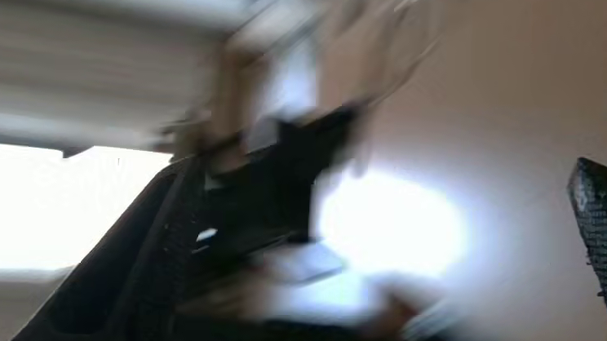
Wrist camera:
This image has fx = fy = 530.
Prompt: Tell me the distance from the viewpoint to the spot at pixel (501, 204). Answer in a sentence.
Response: From the lens, the spot at pixel (501, 204) is about 57.2 centimeters away.

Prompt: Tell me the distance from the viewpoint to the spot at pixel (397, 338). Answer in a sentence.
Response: From the lens, the spot at pixel (397, 338) is about 69.2 centimeters away.

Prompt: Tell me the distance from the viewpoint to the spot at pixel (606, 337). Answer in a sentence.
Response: From the lens, the spot at pixel (606, 337) is about 41.1 centimeters away.

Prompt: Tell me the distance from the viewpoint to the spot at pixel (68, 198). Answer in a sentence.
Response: From the lens, the spot at pixel (68, 198) is about 258.1 centimeters away.

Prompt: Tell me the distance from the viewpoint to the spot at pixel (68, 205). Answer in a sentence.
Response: From the lens, the spot at pixel (68, 205) is about 259.0 centimeters away.

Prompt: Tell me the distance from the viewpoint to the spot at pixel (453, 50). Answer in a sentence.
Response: From the lens, the spot at pixel (453, 50) is about 71.3 centimeters away.

